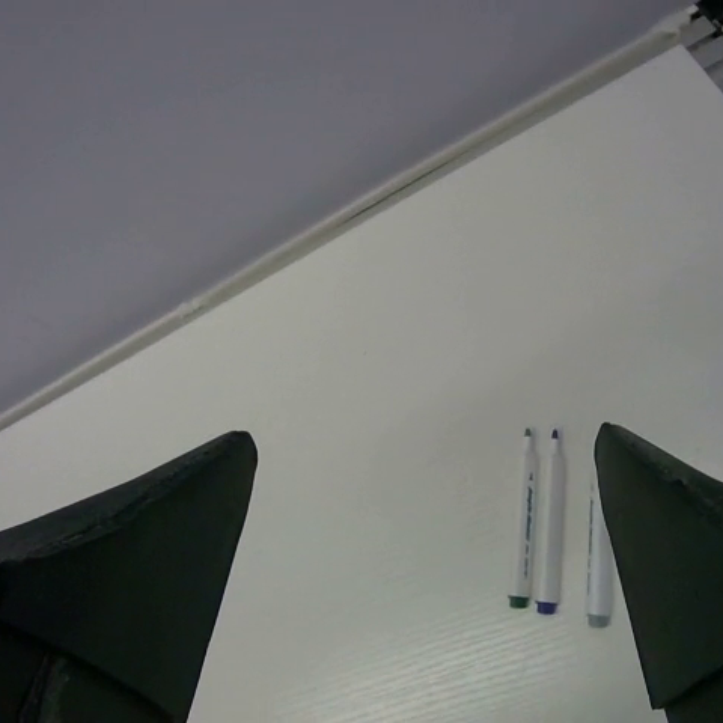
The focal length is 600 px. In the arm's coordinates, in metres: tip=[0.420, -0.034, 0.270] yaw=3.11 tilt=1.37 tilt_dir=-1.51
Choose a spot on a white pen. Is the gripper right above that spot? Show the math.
White pen: at (553, 533)
Where the gripper would land: (601, 571)
Gap right in the image ≈ -0.026 m
Gap up in the image ≈ 0.022 m
Image right, in the arm's axes = (cos(yaw), sin(yaw)) = (cos(3.11), sin(3.11)) = (-1.000, 0.032)
Image up, in the arm's axes = (-sin(yaw), cos(yaw)) = (-0.032, -1.000)
Move = gap right × image right + gap up × image up = -0.026 × (-1.000, 0.032) + 0.022 × (-0.032, -1.000) = (0.025, -0.023) m
Target = tip + move = (0.420, -0.034) + (0.025, -0.023) = (0.445, -0.057) m
Length of the move = √(0.025² + (-0.023)²) = 0.034 m
Lined up (within 0.02 m)? 0.034 ≥ 0.02, so no
